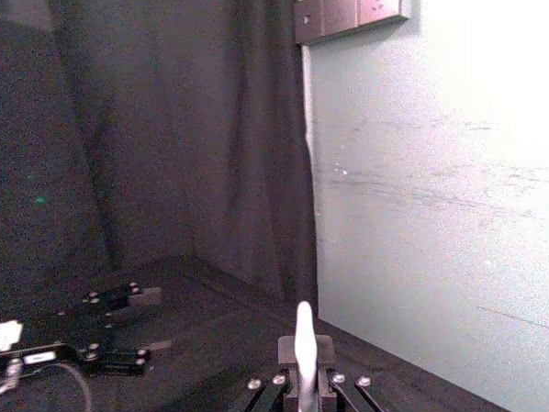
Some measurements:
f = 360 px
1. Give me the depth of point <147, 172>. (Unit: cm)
Roughly 81.7 centimeters.
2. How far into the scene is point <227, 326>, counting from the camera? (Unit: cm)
Roughly 55.6 centimeters.
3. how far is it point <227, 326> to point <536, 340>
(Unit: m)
Roughly 0.532 meters.
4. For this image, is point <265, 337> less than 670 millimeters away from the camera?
Yep.
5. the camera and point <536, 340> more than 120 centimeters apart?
Nope.
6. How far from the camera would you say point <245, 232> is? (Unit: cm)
Roughly 93.0 centimeters.
